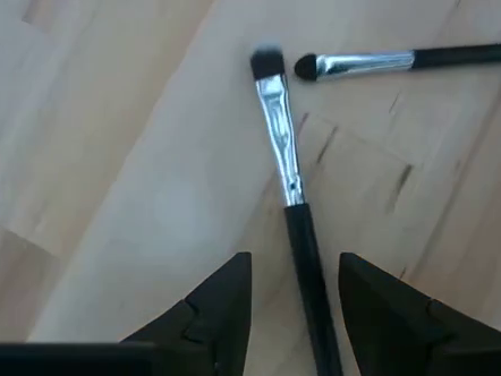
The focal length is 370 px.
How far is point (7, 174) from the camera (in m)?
0.115
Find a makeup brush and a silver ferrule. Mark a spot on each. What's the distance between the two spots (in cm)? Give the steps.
Makeup brush: at (268, 61), depth ~ 11.5 cm
Silver ferrule: at (273, 92), depth ~ 11.5 cm
Difference in the image plane ~ 1.0 cm
Depth difference = 11.5 - 11.5 = 0.0 cm
Straight-line distance = sqrt(difference in the image plane**2 + depth difference**2) = sqrt(1.0**2 + 0.0**2) = 1.0 cm
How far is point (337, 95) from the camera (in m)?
0.116
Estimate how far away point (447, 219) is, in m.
0.114
